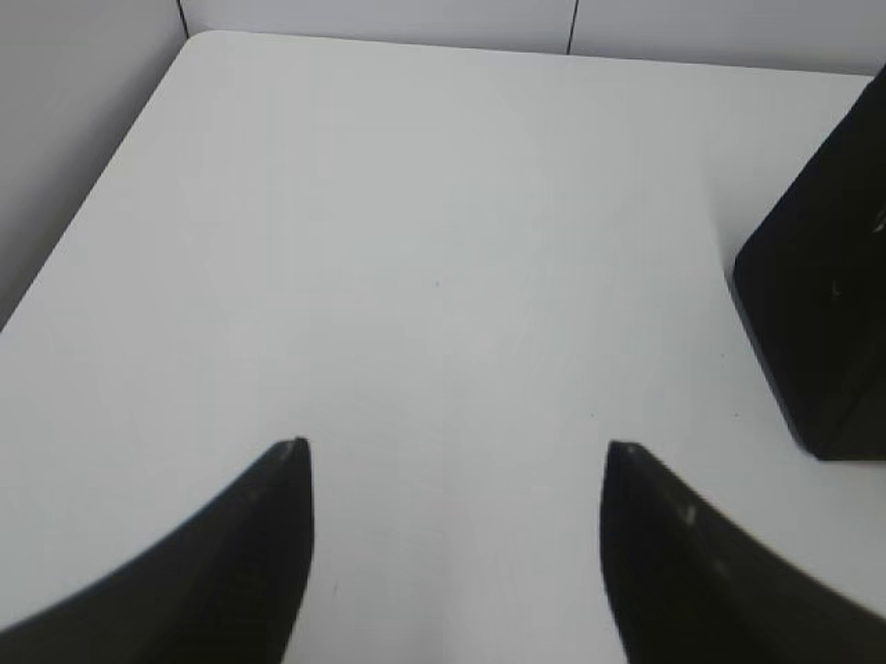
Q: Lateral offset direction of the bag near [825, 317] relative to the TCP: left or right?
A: right
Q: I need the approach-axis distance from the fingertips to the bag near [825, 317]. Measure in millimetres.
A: 234
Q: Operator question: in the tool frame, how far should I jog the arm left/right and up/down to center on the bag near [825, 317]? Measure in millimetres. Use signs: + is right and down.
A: [196, 60]
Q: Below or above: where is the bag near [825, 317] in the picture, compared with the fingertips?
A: above
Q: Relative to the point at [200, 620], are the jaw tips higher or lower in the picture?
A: higher
